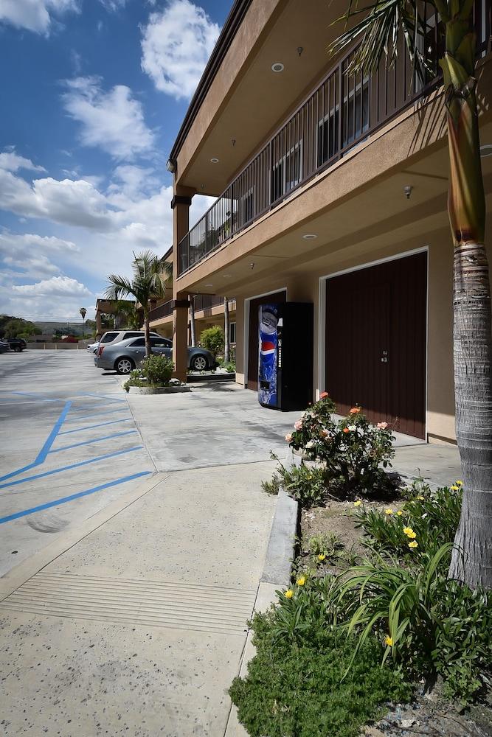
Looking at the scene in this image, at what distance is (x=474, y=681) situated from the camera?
191 cm

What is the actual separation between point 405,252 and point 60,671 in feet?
24.0

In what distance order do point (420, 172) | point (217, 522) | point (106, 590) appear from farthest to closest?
point (420, 172)
point (217, 522)
point (106, 590)

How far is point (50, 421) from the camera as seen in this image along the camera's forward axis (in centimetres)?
957

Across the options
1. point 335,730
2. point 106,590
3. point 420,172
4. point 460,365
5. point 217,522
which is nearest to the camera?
point 335,730

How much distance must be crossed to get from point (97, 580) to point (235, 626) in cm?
108

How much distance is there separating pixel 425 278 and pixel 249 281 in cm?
670

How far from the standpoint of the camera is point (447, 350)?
667 cm

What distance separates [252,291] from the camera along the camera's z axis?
14734mm

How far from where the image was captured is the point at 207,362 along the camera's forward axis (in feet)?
70.9

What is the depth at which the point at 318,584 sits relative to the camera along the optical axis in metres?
2.64

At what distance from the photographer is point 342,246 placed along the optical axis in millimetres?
8172

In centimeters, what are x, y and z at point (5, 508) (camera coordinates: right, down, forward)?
(-241, 141, 457)

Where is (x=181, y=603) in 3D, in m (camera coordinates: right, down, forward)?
(-0.40, 1.45, 2.81)

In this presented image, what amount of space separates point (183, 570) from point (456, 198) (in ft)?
9.54

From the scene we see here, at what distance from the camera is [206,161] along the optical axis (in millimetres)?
13414

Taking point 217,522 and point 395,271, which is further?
point 395,271

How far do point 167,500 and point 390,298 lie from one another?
549cm

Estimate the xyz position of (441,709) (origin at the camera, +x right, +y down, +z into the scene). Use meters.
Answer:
(0.82, 1.43, 1.91)

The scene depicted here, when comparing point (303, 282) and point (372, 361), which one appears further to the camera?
point (303, 282)

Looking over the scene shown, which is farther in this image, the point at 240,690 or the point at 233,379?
the point at 233,379

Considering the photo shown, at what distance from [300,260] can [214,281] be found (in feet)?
13.5

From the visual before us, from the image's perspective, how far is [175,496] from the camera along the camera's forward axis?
4.70m
